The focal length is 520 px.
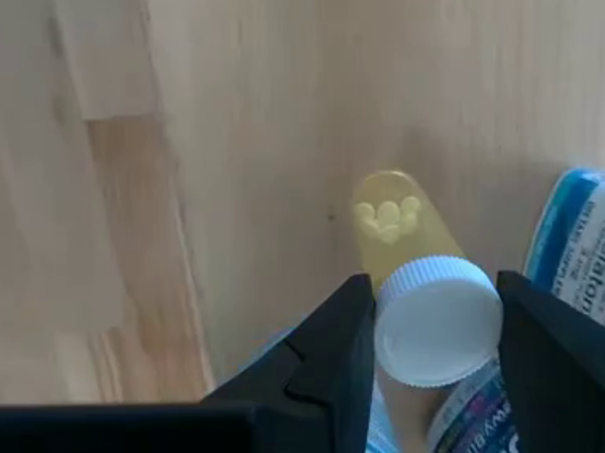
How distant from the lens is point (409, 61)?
151 millimetres

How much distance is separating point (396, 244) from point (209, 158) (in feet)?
0.196

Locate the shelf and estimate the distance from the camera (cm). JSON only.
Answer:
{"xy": [267, 109], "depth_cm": 14.9}

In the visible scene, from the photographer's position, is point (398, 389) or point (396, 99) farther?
point (398, 389)

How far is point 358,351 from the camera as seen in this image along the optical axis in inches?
3.03

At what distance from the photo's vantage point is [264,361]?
7.0 cm

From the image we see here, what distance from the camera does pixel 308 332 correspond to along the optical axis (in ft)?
0.257

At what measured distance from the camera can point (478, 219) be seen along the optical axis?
0.163m

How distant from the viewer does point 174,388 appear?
0.342 meters

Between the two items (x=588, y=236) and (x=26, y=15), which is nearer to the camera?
(x=588, y=236)

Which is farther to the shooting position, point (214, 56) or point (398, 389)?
point (398, 389)

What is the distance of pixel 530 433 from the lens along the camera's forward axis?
0.261ft

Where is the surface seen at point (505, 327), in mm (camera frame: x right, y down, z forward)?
(37, 18, 90)

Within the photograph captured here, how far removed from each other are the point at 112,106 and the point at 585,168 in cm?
24.0

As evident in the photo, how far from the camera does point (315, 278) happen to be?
0.539ft

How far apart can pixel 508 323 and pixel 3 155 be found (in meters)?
0.288

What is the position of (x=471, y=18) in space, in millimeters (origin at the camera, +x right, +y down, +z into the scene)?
(52, -64, 150)

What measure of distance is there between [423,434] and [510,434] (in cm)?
4.8
